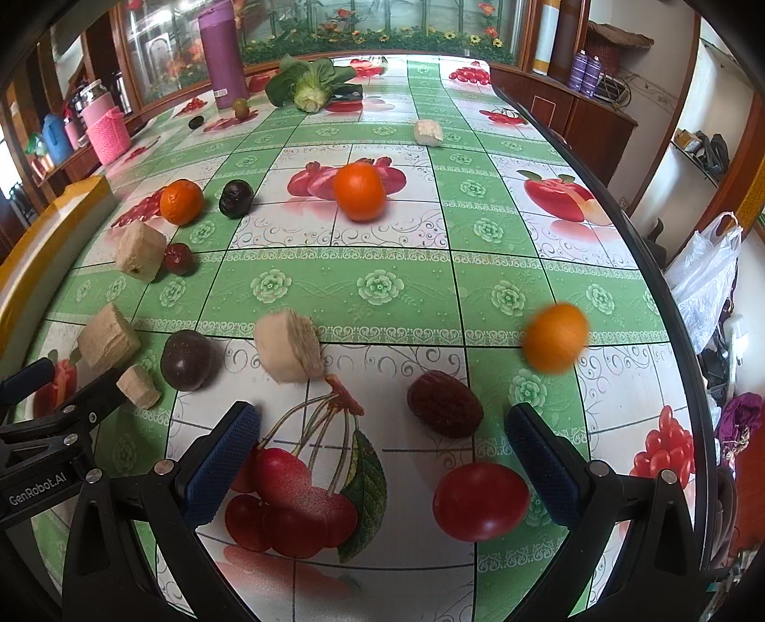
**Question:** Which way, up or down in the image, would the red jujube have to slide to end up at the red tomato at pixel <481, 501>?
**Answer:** down

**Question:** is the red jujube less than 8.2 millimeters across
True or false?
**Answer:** False.

